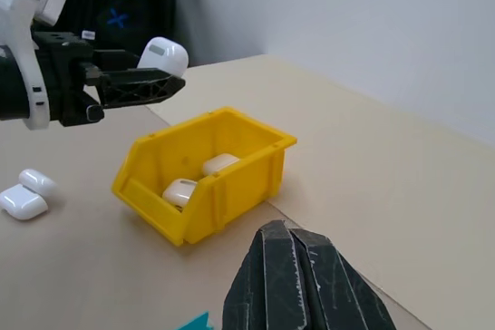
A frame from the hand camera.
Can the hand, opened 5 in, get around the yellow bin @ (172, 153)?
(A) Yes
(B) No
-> (B)
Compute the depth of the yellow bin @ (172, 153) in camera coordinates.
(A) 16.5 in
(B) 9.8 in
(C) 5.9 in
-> (A)
